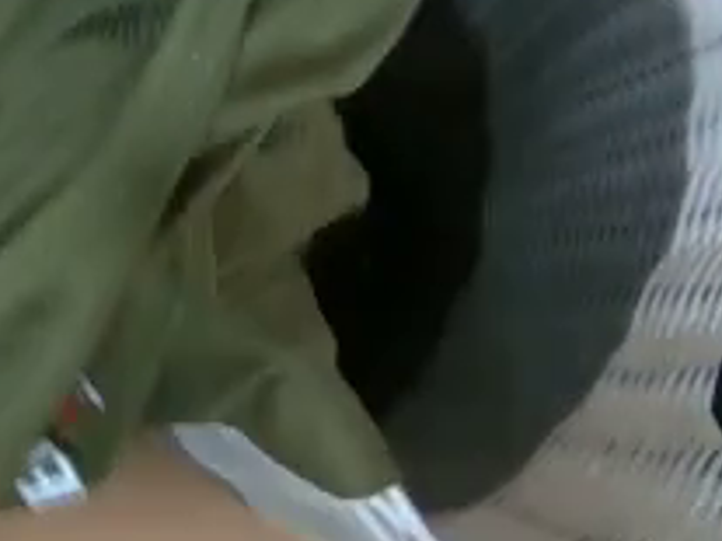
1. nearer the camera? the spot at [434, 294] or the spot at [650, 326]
The spot at [650, 326].
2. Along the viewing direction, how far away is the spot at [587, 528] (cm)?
42.4 cm.
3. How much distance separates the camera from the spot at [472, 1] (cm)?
64.7 cm.
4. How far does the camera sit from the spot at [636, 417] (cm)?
45.9 cm.
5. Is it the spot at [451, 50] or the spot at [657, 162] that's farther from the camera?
The spot at [451, 50].
